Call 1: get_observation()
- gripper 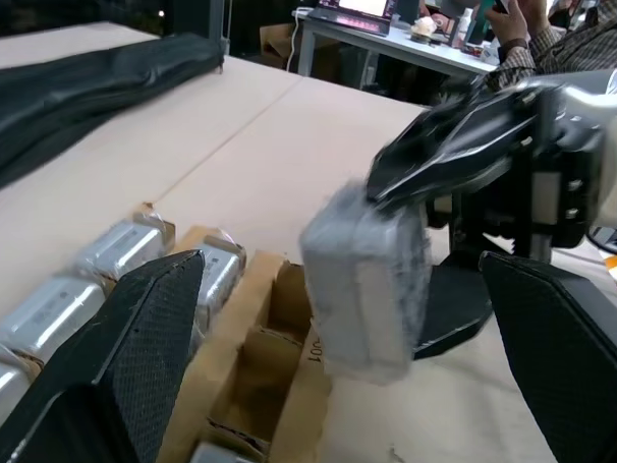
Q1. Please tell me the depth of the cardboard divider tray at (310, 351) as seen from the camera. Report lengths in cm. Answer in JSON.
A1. {"value_cm": 17.9}

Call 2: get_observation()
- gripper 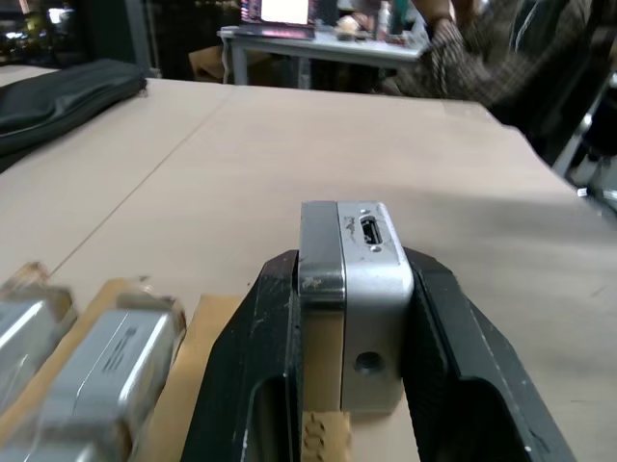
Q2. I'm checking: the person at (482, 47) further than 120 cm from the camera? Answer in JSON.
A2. {"value": false}

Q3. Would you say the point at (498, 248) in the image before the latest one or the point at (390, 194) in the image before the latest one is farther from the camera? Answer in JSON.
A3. {"value": "point at (498, 248) in the image before the latest one"}

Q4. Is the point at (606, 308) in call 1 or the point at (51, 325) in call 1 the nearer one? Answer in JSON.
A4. {"value": "point at (606, 308) in call 1"}

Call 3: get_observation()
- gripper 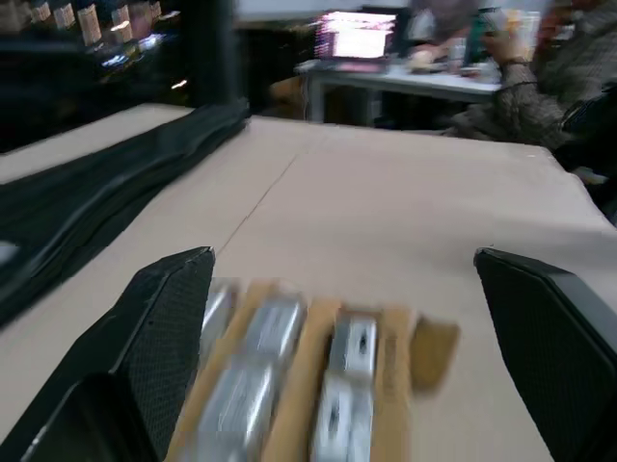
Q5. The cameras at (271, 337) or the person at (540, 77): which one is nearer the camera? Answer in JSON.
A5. {"value": "cameras"}

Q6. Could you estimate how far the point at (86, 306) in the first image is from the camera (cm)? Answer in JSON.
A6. {"value_cm": 16.9}

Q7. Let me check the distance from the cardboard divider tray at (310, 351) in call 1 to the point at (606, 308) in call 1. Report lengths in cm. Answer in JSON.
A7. {"value_cm": 12.9}

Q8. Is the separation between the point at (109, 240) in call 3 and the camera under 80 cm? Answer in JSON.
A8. {"value": true}

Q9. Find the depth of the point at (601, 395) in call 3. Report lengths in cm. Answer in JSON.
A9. {"value_cm": 6.0}

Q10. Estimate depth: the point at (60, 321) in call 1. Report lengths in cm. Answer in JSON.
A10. {"value_cm": 15.8}

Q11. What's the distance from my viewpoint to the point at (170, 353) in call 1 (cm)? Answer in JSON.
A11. {"value_cm": 7.9}

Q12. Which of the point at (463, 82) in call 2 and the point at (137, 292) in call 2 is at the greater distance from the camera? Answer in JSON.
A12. {"value": "point at (463, 82) in call 2"}

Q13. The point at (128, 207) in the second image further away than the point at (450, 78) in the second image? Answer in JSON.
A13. {"value": false}

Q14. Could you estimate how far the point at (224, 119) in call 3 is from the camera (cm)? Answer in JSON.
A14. {"value_cm": 59.0}

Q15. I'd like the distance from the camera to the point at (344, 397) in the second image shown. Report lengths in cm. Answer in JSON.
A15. {"value_cm": 8.4}

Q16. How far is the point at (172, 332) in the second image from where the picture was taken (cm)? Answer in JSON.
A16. {"value_cm": 13.6}

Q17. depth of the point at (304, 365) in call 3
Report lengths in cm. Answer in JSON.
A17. {"value_cm": 19.6}

